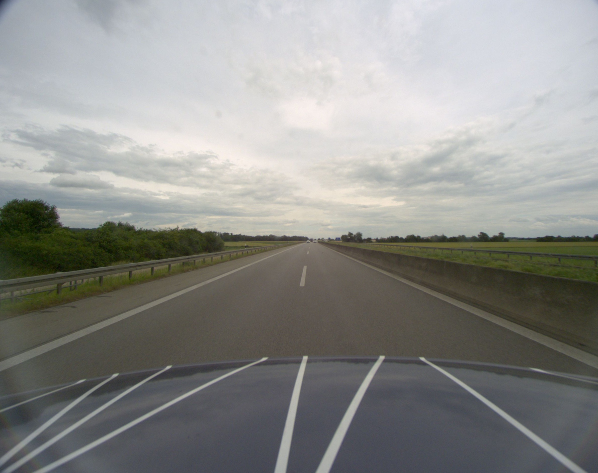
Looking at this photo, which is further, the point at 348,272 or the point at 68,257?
the point at 68,257

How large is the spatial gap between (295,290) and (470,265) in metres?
5.39

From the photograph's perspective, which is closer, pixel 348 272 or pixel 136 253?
pixel 348 272

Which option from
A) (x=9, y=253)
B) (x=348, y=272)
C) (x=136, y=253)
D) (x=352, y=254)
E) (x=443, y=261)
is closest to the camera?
(x=443, y=261)

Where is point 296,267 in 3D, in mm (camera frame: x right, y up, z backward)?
(-142, -1886, -13891)

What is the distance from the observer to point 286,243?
63096 millimetres

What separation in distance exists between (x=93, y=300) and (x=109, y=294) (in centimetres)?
58

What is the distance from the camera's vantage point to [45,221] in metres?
37.7

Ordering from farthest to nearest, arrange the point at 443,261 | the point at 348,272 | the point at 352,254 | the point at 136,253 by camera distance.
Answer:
the point at 136,253
the point at 352,254
the point at 348,272
the point at 443,261

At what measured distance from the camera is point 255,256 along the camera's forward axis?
23.6 metres

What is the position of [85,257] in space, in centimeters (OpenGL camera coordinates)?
(-2465, -244, -2701)

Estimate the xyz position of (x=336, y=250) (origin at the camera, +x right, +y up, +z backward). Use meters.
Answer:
(5.39, -1.96, -31.71)

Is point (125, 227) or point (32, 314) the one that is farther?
point (125, 227)

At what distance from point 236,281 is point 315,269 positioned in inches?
179

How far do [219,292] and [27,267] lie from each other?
2839cm

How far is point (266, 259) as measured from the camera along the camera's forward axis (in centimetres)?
1992

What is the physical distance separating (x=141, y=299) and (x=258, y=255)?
59.0 feet

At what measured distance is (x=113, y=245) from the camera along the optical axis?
3167cm

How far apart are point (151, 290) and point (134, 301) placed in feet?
5.40

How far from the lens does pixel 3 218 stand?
3522 cm

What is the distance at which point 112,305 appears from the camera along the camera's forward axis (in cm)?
646

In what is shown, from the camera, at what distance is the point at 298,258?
20.3m

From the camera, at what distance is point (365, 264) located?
1406cm
